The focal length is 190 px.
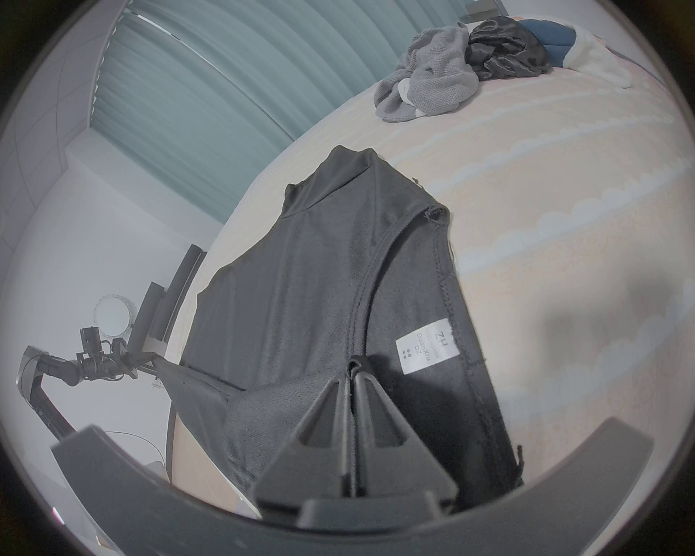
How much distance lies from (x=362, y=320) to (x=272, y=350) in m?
0.095

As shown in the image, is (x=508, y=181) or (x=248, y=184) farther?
(x=248, y=184)

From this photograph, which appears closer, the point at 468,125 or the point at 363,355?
the point at 363,355

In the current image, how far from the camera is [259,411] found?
0.405 feet

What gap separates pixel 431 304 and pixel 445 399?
49 mm

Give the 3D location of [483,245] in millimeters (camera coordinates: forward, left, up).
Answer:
(94, -79, 19)

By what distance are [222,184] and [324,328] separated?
235.6 centimetres

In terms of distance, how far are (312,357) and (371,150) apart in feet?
0.770

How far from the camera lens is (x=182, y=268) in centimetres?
174.7

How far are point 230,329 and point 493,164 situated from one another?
34.8cm

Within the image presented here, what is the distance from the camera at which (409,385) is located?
84 mm

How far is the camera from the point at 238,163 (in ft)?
4.898

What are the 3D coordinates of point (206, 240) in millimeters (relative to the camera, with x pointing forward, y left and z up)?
(2030, 1798, 480)

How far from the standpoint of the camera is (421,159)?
163mm

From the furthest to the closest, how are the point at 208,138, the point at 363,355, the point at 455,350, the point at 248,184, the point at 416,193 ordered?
the point at 248,184, the point at 208,138, the point at 416,193, the point at 363,355, the point at 455,350

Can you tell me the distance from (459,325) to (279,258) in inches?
8.18

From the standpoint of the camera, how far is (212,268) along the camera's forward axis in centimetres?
58.9

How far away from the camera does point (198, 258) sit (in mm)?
1918

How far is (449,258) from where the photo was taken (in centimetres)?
10.1

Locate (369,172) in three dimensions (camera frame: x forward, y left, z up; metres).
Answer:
(0.200, -0.026, 0.123)

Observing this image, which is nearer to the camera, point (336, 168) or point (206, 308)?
point (336, 168)

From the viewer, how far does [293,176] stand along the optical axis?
443 mm

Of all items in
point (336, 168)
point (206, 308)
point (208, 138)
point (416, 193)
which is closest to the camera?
point (416, 193)
